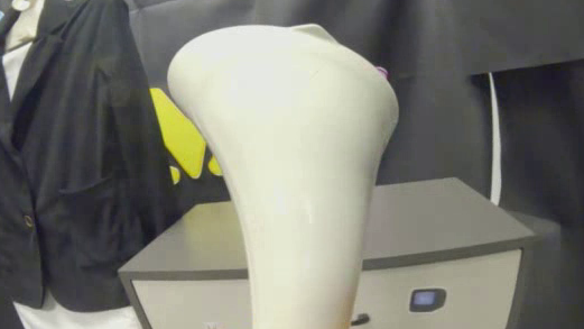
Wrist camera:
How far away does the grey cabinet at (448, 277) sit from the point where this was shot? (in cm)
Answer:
approx. 37.3 cm
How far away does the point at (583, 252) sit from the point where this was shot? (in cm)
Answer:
approx. 55.3 cm
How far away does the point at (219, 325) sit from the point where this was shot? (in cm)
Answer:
approx. 41.7 cm
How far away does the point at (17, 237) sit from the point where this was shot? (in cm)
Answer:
approx. 50.6 cm
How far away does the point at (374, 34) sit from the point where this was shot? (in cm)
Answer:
approx. 89.8 cm
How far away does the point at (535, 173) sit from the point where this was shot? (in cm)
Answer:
approx. 71.2 cm
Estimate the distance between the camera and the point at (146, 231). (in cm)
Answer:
approx. 55.8 cm
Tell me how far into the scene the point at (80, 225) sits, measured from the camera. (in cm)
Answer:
approx. 50.3 cm
